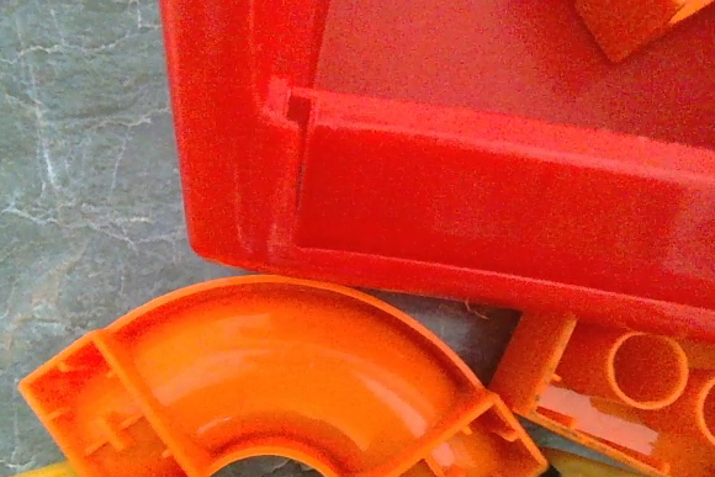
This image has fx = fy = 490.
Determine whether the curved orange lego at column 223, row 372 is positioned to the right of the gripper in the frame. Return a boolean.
False

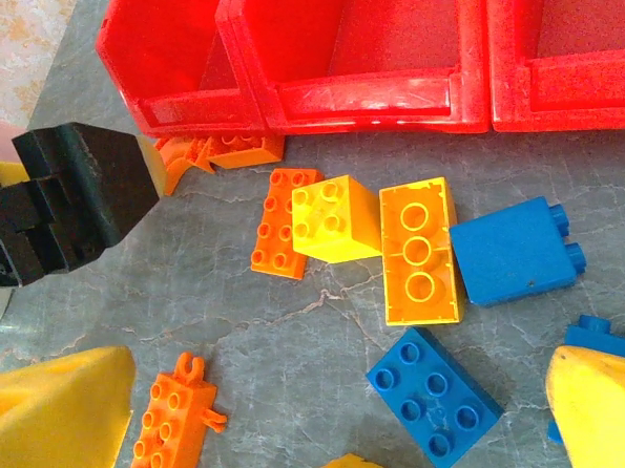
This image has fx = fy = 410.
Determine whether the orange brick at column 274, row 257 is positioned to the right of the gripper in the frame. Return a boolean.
False

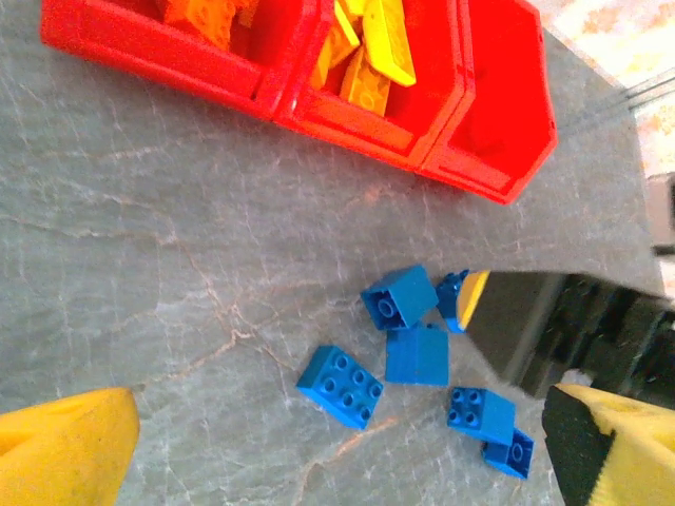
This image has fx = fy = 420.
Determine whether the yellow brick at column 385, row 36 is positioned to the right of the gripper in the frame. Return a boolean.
True

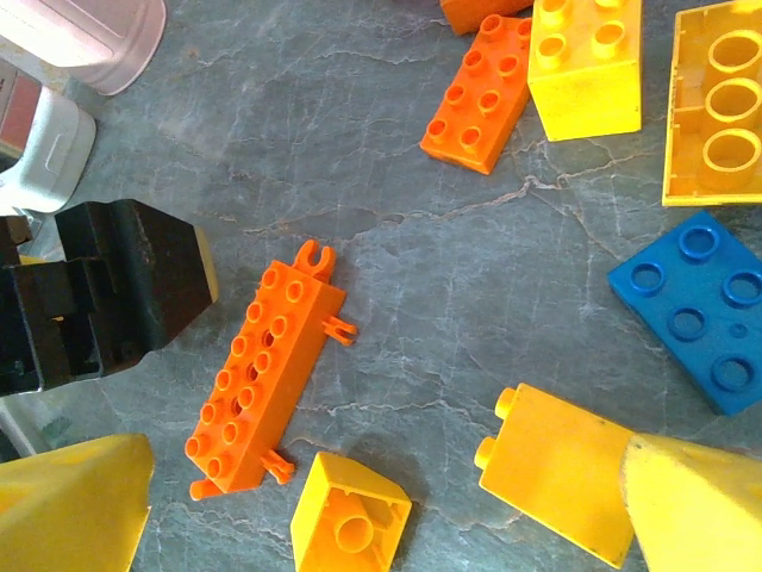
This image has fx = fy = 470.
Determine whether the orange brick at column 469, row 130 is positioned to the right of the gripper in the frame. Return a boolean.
True

